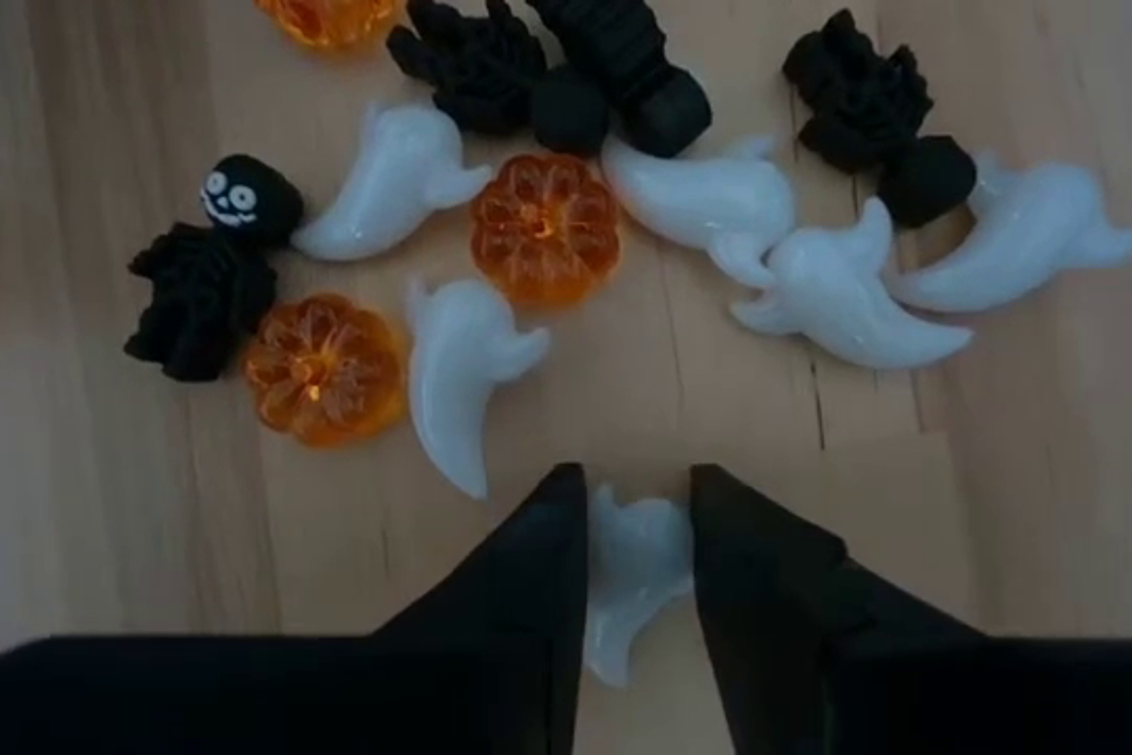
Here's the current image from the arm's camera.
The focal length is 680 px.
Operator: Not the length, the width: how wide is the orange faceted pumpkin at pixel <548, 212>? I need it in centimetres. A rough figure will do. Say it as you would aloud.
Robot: two centimetres
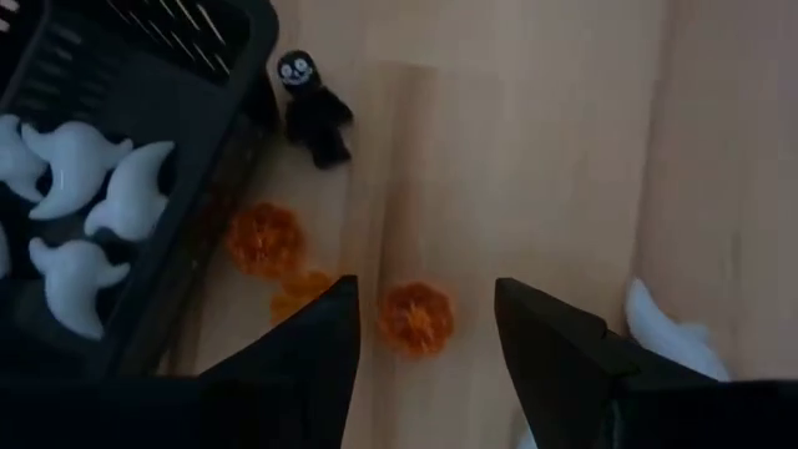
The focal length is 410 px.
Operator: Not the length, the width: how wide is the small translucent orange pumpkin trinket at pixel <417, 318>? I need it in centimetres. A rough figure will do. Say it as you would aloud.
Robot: two centimetres
